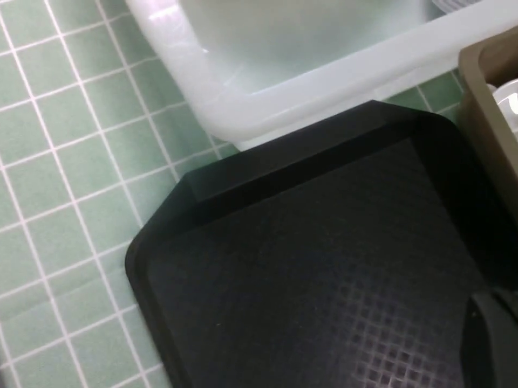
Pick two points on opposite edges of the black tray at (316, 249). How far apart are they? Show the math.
Actual size ≈ 30.8 cm
Edge pixels: (156, 345), (504, 209)
Size in the image = √((504 - 156)² + (345 - 209)²) = 374 px
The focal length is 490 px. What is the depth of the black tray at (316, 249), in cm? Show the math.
Distance from the camera = focal length × actual size / size in the image = 490 × 30.8 / 374 = 40.4 cm
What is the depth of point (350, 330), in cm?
39.1
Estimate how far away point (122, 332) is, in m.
0.37
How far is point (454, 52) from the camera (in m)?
0.32
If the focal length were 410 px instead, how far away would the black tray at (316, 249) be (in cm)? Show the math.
Distance from the camera = focal length × actual size / size in the image = 410 × 30.8 / 374 = 33.8 cm
